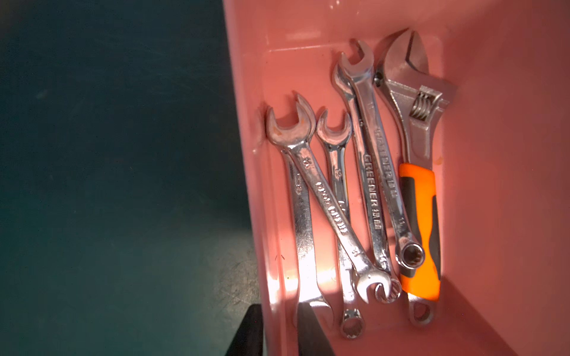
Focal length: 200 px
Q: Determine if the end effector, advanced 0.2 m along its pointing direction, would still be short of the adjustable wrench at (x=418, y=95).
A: no
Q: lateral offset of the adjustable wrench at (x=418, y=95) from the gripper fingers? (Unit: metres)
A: right: 0.089 m
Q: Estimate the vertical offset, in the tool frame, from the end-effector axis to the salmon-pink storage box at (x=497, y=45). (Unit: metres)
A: up: 0.102 m
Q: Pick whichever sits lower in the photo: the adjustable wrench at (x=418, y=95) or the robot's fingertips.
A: the robot's fingertips
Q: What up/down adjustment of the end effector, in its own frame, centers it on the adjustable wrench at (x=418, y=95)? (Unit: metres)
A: up: 0.077 m
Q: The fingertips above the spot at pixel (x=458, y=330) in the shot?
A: yes
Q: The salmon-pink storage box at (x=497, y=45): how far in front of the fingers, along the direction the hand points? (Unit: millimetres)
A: 68 mm
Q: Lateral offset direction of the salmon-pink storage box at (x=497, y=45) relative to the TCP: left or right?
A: right
